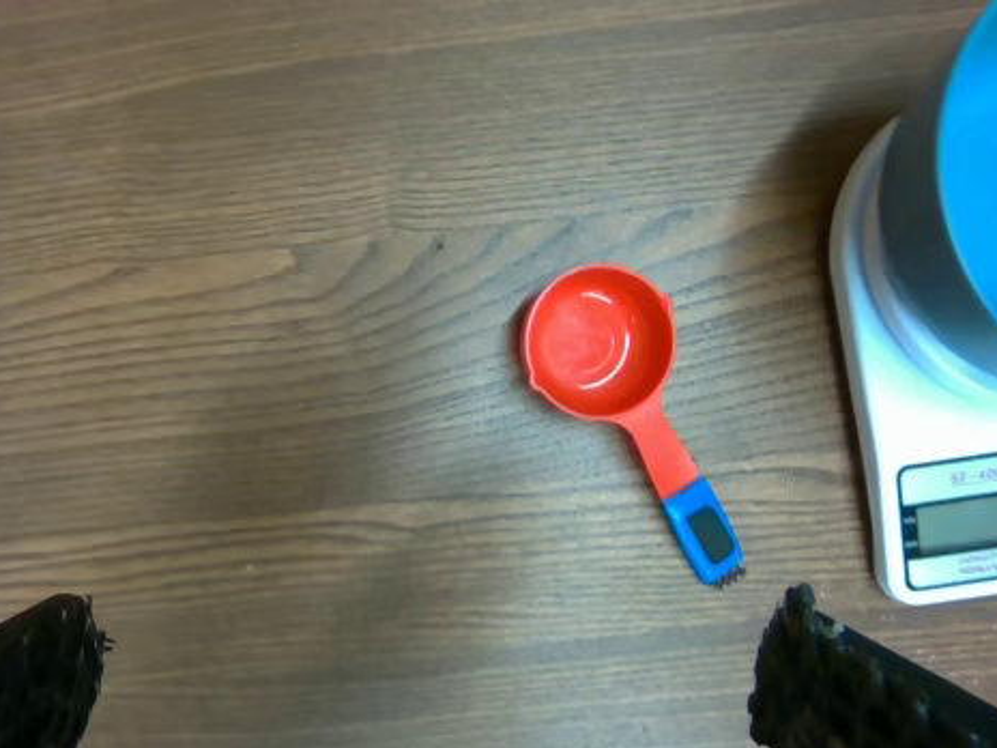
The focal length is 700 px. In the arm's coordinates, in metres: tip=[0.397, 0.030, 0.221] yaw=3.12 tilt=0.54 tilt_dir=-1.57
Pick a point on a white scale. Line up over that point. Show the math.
White scale: at (991, 458)
Where the gripper would land: (441, 503)
Gap right in the picture ≈ 0.234 m
Gap up in the picture ≈ 0.023 m
Picture right, in the arm's axes = (cos(yaw), sin(yaw)) = (cos(3.12), sin(3.12)) = (-1.000, 0.022)
Picture up, in the arm's axes = (-sin(yaw), cos(yaw)) = (-0.022, -1.000)
Move = gap right * picture right + gap up * picture up = 0.234 * (-1.000, 0.022) + 0.023 * (-0.022, -1.000) = (-0.235, -0.018) m
Target = tip + move = (0.397, 0.030) + (-0.235, -0.018) = (0.162, 0.012) m
Distance to move = sqrt((-0.235)^2 + (-0.018)^2) = 0.236 m
Lined up to begin with (within 0.02 m)? 0.236 >= 0.02, so no
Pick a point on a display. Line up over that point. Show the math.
Display: at (978, 523)
Where the gripper would land: (441, 503)
Gap right in the picture ≈ 0.230 m
Gap up in the picture ≈ -0.005 m
Picture right, in the arm's axes = (cos(yaw), sin(yaw)) = (cos(3.12), sin(3.12)) = (-1.000, 0.022)
Picture up, in the arm's axes = (-sin(yaw), cos(yaw)) = (-0.022, -1.000)
Move = gap right * picture right + gap up * picture up = 0.230 * (-1.000, 0.022) + (-0.005) * (-0.022, -1.000) = (-0.230, 0.010) m
Target = tip + move = (0.397, 0.030) + (-0.230, 0.010) = (0.167, 0.040) m
Distance to move = sqrt((-0.230)^2 + 0.010^2) = 0.230 m
Lined up to begin with (within 0.02 m)? 0.230 >= 0.02, so no
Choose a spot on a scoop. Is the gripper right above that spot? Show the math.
Scoop: at (600, 321)
Where the gripper would land: (441, 503)
Gap right in the picture ≈ 0.070 m
Gap up in the picture ≈ 0.083 m
Picture right, in the arm's axes = (cos(yaw), sin(yaw)) = (cos(3.12), sin(3.12)) = (-1.000, 0.022)
Picture up, in the arm's axes = (-sin(yaw), cos(yaw)) = (-0.022, -1.000)
Move = gap right * picture right + gap up * picture up = 0.070 * (-1.000, 0.022) + 0.083 * (-0.022, -1.000) = (-0.072, -0.081) m
Target = tip + move = (0.397, 0.030) + (-0.072, -0.081) = (0.325, -0.051) m
Distance to move = sqrt((-0.072)^2 + (-0.081)^2) = 0.108 m
Lined up (within 0.02 m)? 0.108 >= 0.02, so no
